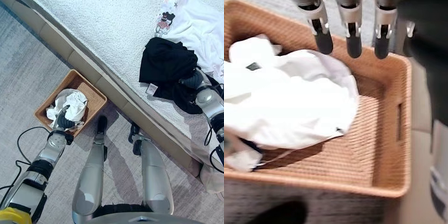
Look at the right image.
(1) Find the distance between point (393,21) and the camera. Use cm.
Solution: I'd estimate 13.8 cm.
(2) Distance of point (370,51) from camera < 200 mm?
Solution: No.
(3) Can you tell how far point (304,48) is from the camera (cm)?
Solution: The camera is 46.8 cm from point (304,48).
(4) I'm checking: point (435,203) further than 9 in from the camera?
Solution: No.
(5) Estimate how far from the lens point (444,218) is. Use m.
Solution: About 0.096 m from the camera.
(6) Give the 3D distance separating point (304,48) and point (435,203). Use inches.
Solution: About 17.2 in apart.
